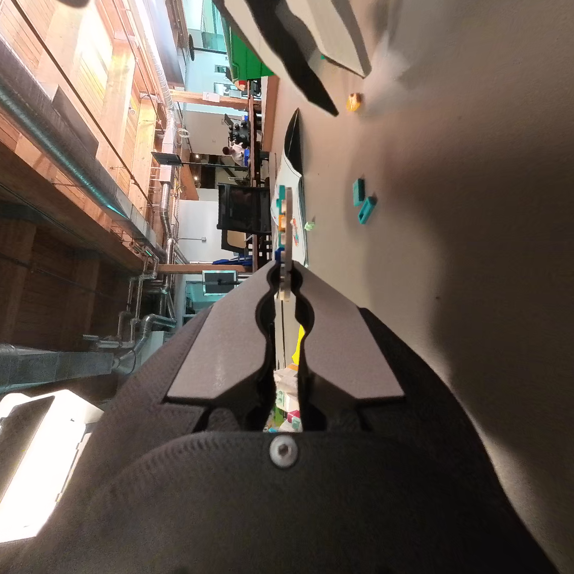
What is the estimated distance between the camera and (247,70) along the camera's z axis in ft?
1.39

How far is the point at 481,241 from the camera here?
0.256ft

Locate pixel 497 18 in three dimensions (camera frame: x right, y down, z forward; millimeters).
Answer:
(64, -82, 73)

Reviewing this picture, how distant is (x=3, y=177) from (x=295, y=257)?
11.062 feet

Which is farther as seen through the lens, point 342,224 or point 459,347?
point 342,224

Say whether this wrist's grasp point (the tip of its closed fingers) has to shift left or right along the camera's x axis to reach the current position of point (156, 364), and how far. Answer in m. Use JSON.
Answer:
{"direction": "left", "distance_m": 0.040}

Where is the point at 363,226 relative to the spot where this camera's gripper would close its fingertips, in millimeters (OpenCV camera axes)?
(50, -24, 5)

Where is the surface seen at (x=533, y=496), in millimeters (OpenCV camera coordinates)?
(65, 55, 64)

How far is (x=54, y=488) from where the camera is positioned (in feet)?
1.78

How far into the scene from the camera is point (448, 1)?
90 mm

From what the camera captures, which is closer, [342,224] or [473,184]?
[473,184]

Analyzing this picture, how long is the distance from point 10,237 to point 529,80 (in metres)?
4.01

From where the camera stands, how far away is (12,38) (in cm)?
276.3

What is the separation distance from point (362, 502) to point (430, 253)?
0.296 feet

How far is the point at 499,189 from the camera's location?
72 millimetres

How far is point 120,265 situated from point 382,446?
5452mm

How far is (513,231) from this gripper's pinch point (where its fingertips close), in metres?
0.10

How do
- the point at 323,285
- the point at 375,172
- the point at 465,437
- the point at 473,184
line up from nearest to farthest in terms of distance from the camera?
the point at 465,437 → the point at 473,184 → the point at 323,285 → the point at 375,172

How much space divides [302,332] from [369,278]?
0.20 meters

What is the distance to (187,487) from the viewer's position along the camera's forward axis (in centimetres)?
4.5

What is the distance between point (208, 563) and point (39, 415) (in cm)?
63.1

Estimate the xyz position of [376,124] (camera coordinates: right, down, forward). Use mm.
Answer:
(52, -95, 141)

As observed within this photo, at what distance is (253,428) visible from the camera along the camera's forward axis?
21.0 cm

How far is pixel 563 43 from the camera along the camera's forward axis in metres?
0.06

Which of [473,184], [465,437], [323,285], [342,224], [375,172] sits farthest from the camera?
[342,224]

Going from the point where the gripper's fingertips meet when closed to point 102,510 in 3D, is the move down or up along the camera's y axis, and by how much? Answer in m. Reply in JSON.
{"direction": "down", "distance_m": 0.055}

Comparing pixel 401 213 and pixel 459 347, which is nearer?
pixel 459 347
